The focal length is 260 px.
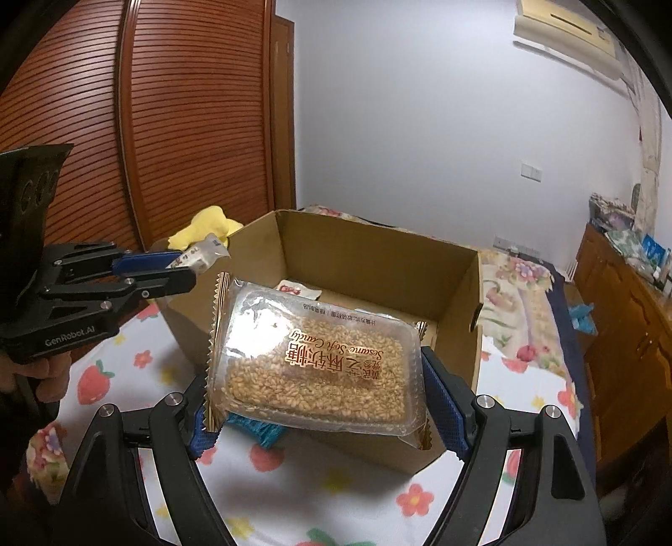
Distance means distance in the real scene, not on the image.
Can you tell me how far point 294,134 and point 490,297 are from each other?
2.084m

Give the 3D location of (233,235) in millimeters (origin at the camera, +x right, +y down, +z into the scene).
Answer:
(-129, -58, 329)

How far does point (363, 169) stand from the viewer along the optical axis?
1.996 meters

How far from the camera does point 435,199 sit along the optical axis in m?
1.832

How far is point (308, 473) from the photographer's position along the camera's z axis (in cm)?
19.4

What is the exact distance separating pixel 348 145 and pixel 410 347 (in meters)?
2.157

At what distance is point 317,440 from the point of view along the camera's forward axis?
223 millimetres

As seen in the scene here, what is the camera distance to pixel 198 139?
31.29 inches

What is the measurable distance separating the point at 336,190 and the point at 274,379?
2289 millimetres

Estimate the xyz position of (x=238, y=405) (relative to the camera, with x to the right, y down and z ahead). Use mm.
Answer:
(-30, 42, 74)

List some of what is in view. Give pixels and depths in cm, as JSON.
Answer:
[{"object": "sesame candy pack", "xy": [311, 357], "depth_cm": 8.9}]

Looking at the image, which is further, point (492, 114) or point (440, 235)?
point (440, 235)

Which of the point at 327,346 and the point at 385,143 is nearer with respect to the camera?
the point at 327,346

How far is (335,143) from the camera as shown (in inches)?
77.66

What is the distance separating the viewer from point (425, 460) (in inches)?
5.94

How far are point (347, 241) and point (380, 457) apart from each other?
27.9cm

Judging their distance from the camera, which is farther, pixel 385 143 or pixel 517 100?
pixel 385 143

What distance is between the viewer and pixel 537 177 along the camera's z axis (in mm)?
1312
